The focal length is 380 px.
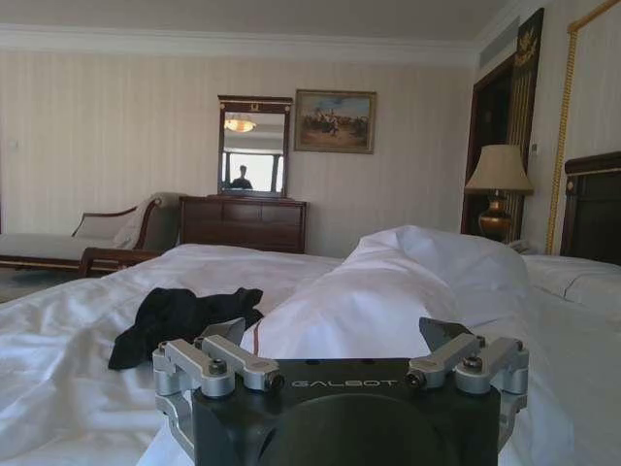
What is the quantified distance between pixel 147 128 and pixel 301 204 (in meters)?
1.819

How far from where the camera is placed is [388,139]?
375.4cm

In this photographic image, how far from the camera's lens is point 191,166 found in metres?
3.847

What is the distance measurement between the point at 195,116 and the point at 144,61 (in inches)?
28.89

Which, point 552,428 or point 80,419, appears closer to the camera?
point 552,428

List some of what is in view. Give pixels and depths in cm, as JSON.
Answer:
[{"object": "shirt", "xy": [179, 318], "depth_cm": 72.2}]

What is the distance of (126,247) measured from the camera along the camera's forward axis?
3.236 meters

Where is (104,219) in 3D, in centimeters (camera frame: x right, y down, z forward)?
(-206.9, -18.5, 378.4)

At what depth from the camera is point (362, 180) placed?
3.804 meters

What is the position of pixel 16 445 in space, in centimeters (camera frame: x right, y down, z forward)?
(-31.2, 21.8, 40.1)

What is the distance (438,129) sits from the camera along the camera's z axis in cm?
372.3

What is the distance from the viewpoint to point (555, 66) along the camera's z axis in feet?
7.639

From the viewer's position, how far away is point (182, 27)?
3.581 metres

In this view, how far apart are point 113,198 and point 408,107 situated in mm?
3119

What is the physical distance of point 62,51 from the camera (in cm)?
377.5

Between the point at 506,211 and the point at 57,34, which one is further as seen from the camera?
the point at 57,34

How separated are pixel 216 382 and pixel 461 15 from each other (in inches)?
147.51
